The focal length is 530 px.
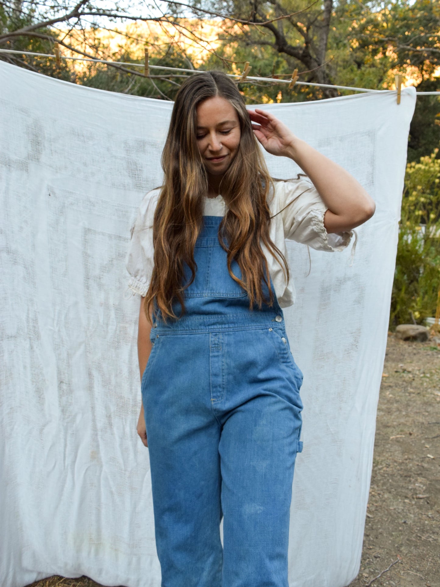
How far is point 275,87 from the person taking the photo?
8961 millimetres

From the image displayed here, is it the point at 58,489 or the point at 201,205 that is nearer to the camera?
the point at 201,205

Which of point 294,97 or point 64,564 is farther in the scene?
point 294,97

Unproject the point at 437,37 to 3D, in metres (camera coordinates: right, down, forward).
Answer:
(4.41, -5.19, 10.63)

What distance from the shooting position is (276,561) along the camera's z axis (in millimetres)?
1331

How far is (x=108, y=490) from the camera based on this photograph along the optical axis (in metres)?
2.30

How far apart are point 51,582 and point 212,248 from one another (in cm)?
177

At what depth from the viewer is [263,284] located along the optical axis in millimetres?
1505

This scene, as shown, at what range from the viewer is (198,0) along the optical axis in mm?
4258

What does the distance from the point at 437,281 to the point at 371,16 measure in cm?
674

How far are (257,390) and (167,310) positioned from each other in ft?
1.12

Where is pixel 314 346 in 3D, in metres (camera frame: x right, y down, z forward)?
(0.39, 0.22, 2.18)

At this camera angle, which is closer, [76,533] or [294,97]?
[76,533]

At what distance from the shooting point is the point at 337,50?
10.2 metres

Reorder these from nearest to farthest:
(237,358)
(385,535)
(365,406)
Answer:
(237,358) < (365,406) < (385,535)

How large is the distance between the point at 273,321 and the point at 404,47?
803cm

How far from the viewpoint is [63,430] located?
2.24 metres

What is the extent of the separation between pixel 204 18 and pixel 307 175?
2.92 meters

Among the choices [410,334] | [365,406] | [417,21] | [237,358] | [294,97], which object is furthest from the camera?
[417,21]

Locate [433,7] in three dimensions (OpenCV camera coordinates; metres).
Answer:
(3.20, -4.28, 7.86)

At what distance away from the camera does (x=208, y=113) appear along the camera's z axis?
5.12 feet

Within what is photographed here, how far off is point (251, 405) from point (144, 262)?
0.60 meters

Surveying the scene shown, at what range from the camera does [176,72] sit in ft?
22.2
